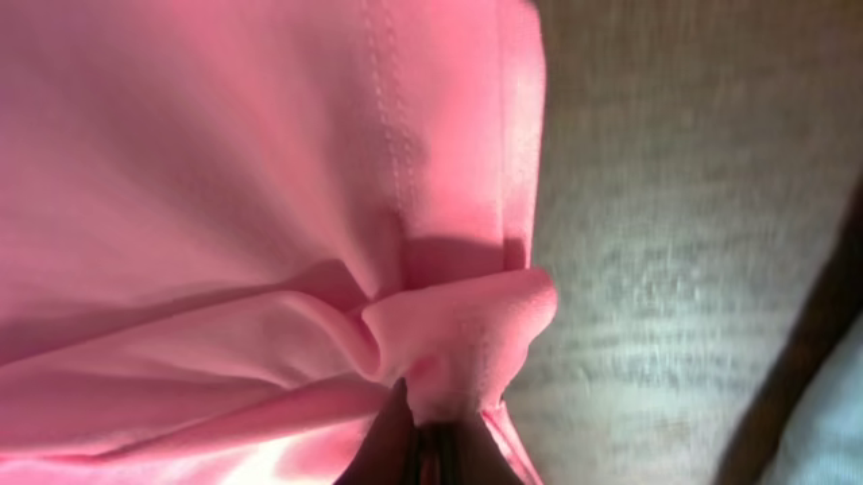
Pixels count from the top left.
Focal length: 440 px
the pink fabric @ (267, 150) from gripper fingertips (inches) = 2.4
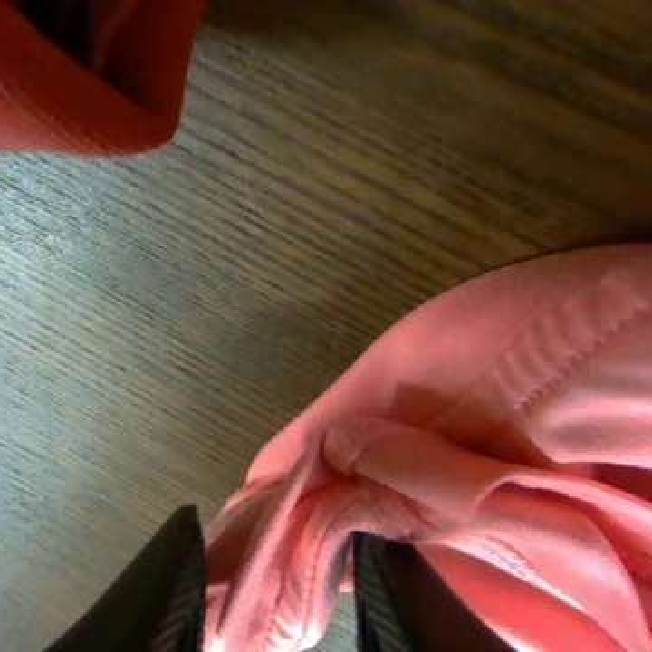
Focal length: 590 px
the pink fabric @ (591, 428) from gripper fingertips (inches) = 2.0
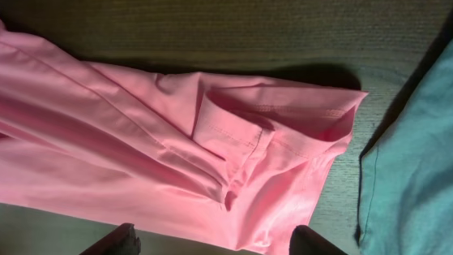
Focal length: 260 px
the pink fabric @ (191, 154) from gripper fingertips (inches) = 4.8
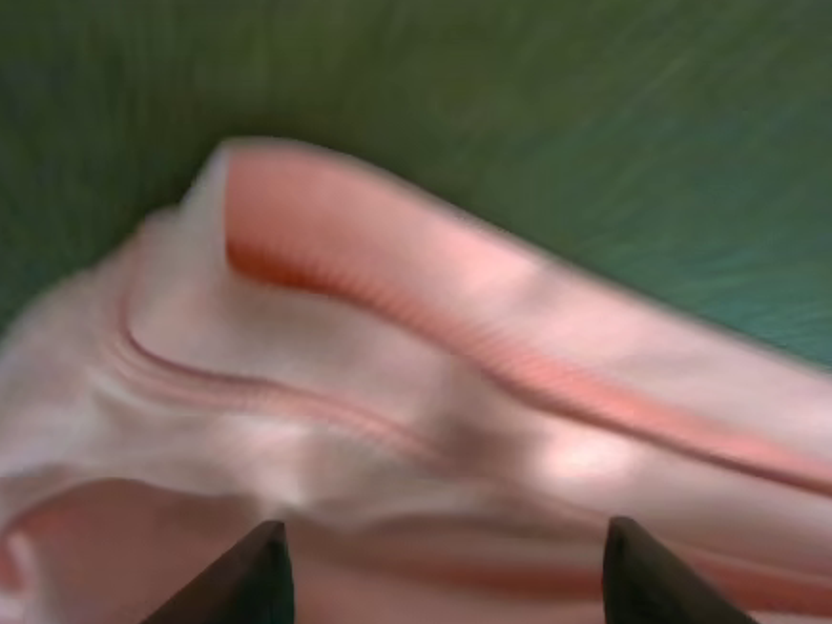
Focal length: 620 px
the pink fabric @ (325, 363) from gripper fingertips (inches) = 1.4
